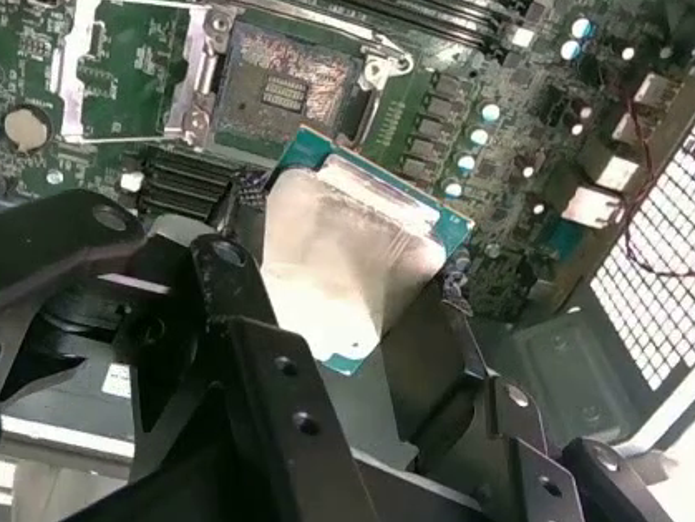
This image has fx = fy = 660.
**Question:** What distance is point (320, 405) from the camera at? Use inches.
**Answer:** 3

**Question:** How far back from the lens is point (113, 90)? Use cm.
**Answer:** 30

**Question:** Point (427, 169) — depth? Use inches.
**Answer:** 13

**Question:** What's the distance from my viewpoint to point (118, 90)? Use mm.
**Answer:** 301

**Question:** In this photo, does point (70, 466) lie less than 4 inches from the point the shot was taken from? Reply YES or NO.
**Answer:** NO

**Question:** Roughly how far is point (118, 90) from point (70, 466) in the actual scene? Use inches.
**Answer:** 7

